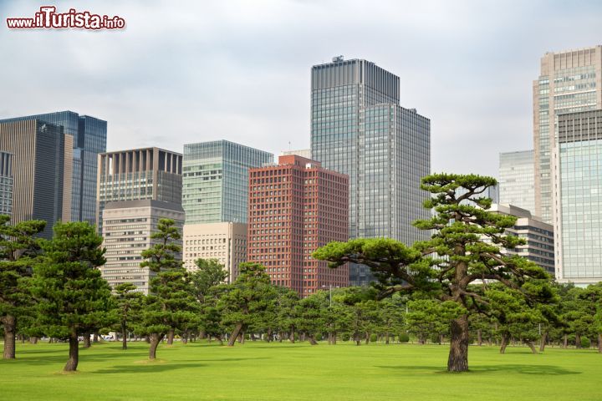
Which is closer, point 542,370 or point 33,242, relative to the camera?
point 542,370

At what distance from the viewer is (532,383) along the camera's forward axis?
47219 millimetres

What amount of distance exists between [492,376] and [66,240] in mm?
32584

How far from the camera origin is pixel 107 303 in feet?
187

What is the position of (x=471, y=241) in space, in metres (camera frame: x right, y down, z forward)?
(12.70, 3.07, 56.31)

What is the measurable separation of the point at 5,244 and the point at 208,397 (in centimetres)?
4386

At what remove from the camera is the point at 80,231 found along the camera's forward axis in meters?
57.4

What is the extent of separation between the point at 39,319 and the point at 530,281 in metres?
36.6

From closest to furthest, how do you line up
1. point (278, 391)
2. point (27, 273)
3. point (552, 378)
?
point (278, 391) → point (552, 378) → point (27, 273)

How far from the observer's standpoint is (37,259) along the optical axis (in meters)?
72.6

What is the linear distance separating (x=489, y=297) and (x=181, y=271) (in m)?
32.7

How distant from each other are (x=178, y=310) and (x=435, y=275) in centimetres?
2827

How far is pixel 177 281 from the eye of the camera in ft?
244

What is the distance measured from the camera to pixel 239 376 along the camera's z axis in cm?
5231

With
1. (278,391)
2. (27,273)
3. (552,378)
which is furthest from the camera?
(27,273)

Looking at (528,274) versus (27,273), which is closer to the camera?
(528,274)

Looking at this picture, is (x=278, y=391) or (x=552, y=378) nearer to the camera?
(x=278, y=391)

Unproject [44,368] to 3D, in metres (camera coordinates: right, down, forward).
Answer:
(-20.33, 13.37, 60.16)

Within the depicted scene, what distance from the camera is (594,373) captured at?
58.0m

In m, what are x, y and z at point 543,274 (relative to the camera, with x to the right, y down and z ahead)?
(17.54, 5.34, 54.75)

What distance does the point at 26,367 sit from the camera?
203ft

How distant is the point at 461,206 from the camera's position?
56.7m

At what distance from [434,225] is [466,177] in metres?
4.49
